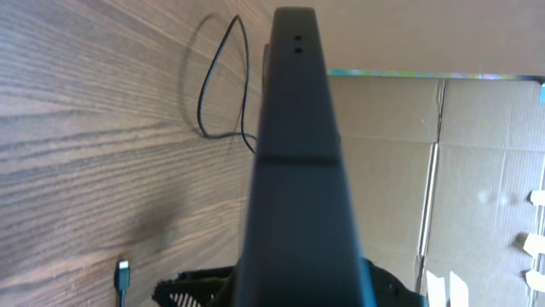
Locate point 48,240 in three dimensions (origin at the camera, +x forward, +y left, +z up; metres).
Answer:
(0.207, 0.170, -0.066)

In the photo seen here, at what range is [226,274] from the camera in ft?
1.007

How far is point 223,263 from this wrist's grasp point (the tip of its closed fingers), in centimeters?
43.4

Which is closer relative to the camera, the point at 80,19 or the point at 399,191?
the point at 80,19

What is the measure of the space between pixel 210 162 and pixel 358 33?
0.476 metres

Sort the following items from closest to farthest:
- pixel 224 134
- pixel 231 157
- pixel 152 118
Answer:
pixel 152 118, pixel 224 134, pixel 231 157

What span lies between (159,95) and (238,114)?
0.654 feet

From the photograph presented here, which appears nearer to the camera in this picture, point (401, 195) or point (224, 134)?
point (224, 134)

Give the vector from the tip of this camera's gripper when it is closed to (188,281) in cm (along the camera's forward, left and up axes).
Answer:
(15.9, 7.7, -8.4)

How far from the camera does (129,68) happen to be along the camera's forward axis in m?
0.261

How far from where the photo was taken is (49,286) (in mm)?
211

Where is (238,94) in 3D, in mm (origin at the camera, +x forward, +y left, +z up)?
(483, 60, 104)

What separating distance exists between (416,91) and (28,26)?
0.988m

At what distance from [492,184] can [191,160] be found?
0.940 metres

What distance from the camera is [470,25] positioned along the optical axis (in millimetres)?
543

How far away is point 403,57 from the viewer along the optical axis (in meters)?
0.768

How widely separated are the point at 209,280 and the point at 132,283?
0.104m

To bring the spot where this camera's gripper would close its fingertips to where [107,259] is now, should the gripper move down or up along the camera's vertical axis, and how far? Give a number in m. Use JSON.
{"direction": "down", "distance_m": 0.066}

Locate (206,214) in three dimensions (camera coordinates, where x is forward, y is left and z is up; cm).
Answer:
(41.9, 10.1, -9.2)

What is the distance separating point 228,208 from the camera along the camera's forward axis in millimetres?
486

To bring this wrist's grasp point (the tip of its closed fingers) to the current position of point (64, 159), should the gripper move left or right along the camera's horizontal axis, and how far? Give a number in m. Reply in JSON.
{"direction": "left", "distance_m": 0.161}

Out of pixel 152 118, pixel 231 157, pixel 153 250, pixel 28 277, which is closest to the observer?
pixel 28 277

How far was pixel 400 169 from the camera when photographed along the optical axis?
94.0 cm

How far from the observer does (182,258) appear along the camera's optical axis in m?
0.370

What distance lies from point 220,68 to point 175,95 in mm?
113

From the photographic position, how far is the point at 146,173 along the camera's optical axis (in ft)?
0.963

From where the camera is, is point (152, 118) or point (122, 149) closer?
point (122, 149)
